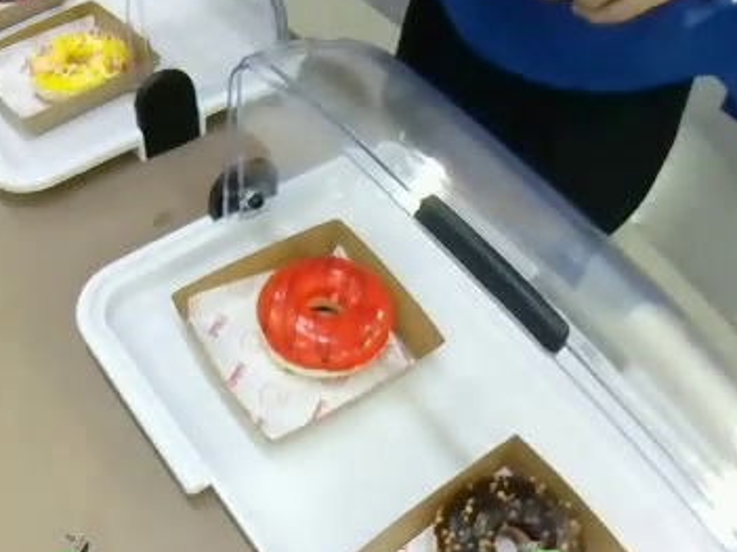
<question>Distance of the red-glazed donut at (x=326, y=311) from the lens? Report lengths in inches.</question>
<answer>Approx. 20.2 in</answer>
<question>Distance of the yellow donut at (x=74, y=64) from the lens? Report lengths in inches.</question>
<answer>Approx. 25.6 in</answer>
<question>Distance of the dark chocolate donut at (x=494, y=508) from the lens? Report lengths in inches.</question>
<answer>Approx. 17.2 in</answer>
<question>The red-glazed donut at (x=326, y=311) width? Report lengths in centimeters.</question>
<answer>Approx. 9.0 cm</answer>
